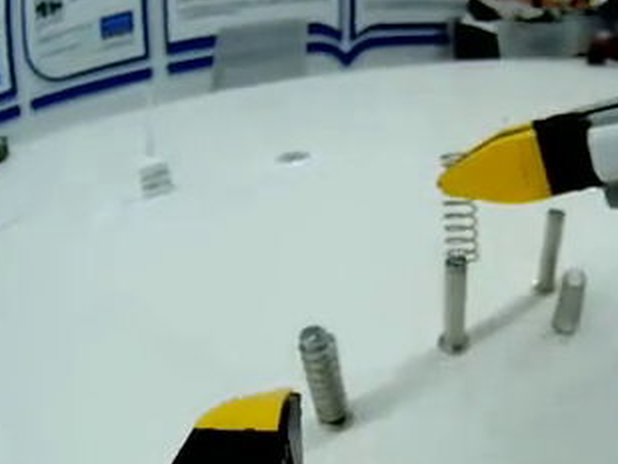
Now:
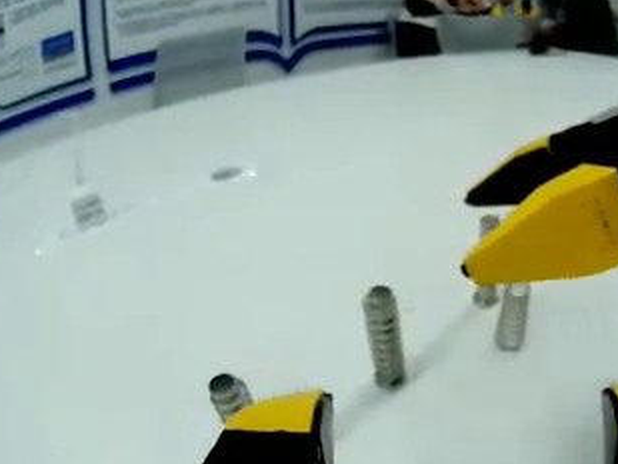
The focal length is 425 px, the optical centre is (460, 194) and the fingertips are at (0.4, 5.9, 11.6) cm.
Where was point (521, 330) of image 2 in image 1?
[576, 317]
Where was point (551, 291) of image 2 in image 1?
[605, 283]
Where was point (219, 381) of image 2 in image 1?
[308, 333]
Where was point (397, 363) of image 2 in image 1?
[459, 329]
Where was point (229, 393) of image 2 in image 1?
[317, 346]
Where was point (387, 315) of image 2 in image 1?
[460, 285]
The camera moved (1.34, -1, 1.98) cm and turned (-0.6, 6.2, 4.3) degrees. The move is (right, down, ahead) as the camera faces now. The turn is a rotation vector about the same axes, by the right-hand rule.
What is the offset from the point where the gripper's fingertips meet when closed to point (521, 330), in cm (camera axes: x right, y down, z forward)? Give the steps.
In image 1: (576, 317)
Lens distortion: small
With the camera's turn undone = (576, 317) rotated by (0.6, -6.2, -4.3) degrees = (536, 302)
Parallax in y = 302 - 330 = -28 px
Pixels from centre = 302 - 194 = 108 px
Depth = (focal length * move down - pixels from centre * move ahead) / parallax = (425 * (-1) - 108 * 1.98) / (-28) = (-425 - 213.84) / (-28) = -638.84 / (-28) = 22.8 cm
Right of the camera: about 3.4 cm
Down from the camera: about 7.6 cm
From the fingertips = (right, down, depth) - fingertips = (3.4, 7.6, 22.8) - (0.4, 5.9, 11.6) = (3.0, 1.7, 11.2) cm
Between the fingers? no
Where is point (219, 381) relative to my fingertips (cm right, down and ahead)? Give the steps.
In image 1: (308, 333)
Lens distortion: too large to triangulate
Estimated depth: about 12.5 cm
Right of the camera: about -8.7 cm
Down from the camera: about 6.7 cm
From the fingertips = (right, down, depth) - fingertips = (-8.7, 6.7, 12.5) - (0.4, 5.9, 11.6) = (-9.1, 0.8, 0.9) cm
Between the fingers? no
